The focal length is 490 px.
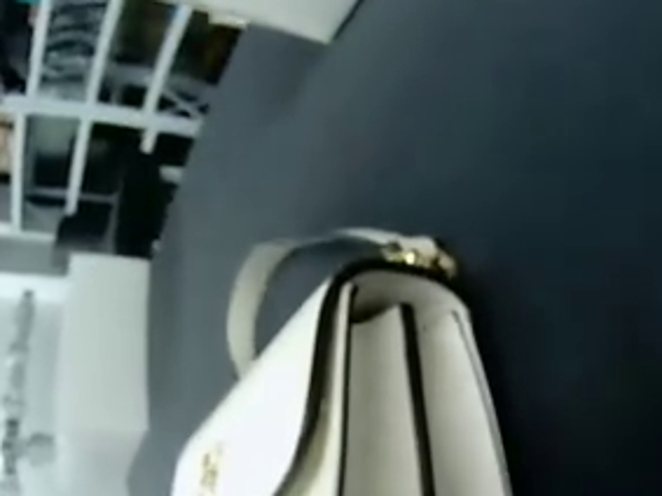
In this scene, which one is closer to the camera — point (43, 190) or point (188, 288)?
point (188, 288)

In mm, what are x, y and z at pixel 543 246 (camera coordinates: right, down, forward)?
(61, -3, 134)

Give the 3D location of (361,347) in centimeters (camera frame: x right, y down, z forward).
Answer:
(0.9, 2.9, 14.2)

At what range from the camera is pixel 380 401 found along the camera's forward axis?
129 mm

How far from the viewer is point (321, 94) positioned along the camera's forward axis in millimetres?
302

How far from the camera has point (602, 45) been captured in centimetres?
12.6

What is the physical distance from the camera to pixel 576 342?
11.7 cm

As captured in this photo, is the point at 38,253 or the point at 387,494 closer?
the point at 387,494

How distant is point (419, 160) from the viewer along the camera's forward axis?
0.197 meters

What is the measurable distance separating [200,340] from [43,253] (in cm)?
343.8

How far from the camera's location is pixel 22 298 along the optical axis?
90.06 inches

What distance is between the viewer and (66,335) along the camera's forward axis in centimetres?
67.5

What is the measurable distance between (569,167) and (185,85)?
3.332m

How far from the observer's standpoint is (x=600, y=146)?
123 millimetres

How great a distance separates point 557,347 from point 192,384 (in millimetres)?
393

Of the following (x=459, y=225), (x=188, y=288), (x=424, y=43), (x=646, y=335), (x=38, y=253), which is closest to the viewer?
(x=646, y=335)

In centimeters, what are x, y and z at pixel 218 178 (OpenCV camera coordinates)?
(-11.1, -7.3, 49.2)

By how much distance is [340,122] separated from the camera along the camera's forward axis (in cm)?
27.0

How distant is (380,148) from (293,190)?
0.094m

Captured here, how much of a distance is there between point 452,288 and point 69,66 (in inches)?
110.79

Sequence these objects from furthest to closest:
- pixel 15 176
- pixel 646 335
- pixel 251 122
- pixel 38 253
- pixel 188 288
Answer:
pixel 38 253 → pixel 15 176 → pixel 188 288 → pixel 251 122 → pixel 646 335

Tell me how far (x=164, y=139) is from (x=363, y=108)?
3212 mm

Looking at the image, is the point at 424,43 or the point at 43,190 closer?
the point at 424,43
